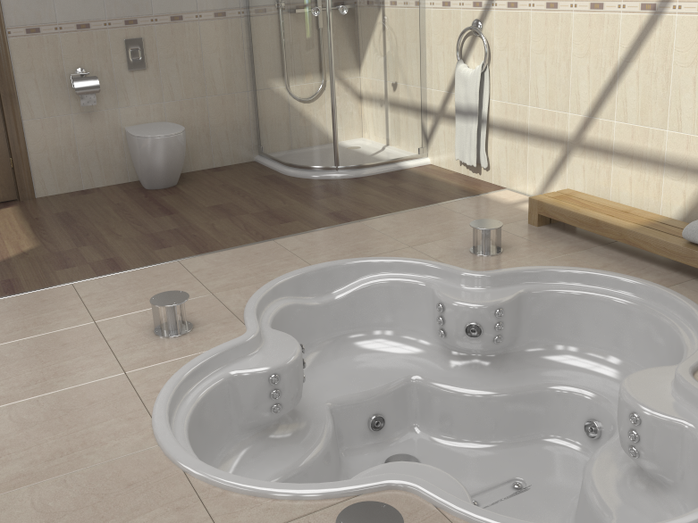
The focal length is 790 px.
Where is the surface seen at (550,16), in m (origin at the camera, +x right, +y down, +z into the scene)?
(1.03, -1.26, 4.07)

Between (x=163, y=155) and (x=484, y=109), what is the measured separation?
6.45 ft

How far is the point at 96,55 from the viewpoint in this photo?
492 cm

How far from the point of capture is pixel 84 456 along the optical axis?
2262 millimetres

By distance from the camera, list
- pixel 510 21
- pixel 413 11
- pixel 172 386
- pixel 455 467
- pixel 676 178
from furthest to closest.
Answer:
pixel 413 11
pixel 510 21
pixel 676 178
pixel 455 467
pixel 172 386

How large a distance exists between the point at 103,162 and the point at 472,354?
2929 millimetres

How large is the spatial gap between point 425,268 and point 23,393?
175cm

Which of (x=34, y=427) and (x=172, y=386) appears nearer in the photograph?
(x=34, y=427)

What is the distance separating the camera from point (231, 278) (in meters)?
3.51

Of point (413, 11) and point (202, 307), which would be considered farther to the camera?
point (413, 11)

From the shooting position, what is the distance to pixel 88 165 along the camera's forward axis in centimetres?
509

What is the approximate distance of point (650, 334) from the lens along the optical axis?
3.17 m

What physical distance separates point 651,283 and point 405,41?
8.07ft

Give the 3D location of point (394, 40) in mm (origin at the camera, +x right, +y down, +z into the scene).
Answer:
(286, -1388, 4942)

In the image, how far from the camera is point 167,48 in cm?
512

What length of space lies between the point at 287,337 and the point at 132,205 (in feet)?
6.82

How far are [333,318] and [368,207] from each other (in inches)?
40.4

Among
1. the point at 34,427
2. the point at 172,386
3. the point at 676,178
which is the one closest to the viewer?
the point at 34,427

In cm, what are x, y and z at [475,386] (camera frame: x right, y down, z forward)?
(52, 52, 333)

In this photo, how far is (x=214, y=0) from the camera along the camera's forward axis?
5.18m

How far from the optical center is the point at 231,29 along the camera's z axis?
209 inches

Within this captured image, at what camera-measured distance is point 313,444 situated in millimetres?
2981

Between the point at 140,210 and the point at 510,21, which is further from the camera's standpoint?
the point at 140,210
